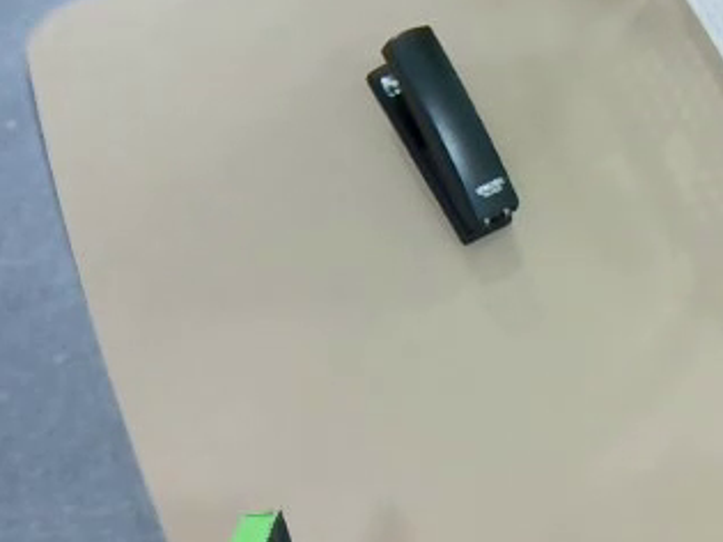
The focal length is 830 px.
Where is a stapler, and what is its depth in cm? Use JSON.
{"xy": [448, 132], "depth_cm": 43.4}
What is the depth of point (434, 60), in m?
0.44
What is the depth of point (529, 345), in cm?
45.9
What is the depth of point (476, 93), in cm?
50.0
